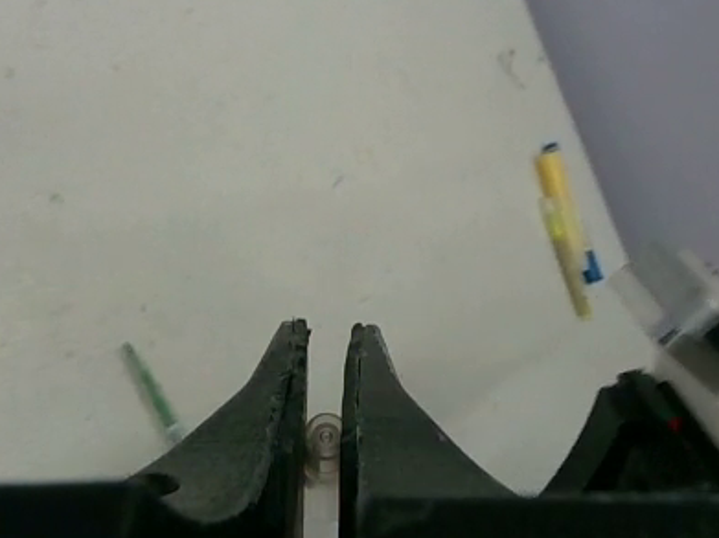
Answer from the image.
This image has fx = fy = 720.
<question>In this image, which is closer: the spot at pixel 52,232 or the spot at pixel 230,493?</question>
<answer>The spot at pixel 230,493.</answer>
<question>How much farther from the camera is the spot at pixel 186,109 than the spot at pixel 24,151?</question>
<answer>About 7.3 cm.</answer>
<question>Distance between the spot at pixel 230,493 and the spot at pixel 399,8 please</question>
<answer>The distance is about 58.8 cm.</answer>
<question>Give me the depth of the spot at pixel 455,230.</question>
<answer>The depth is 57.0 cm.</answer>
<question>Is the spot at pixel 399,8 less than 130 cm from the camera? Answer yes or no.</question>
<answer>Yes</answer>
